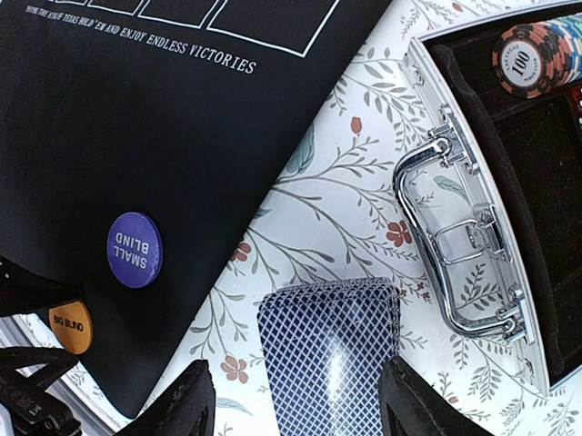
farther object (the spot at (135, 308) | the spot at (525, 275)): spot at (135, 308)
depth to the spot at (447, 183) (millimeters): 152
shallower of the blue-backed card deck seen at (332, 354) and the spot at (424, 120): blue-backed card deck seen at (332, 354)
camera range to the spot at (205, 180) (millimeters): 165
estimated depth of the spot at (230, 422) (millimeters): 167
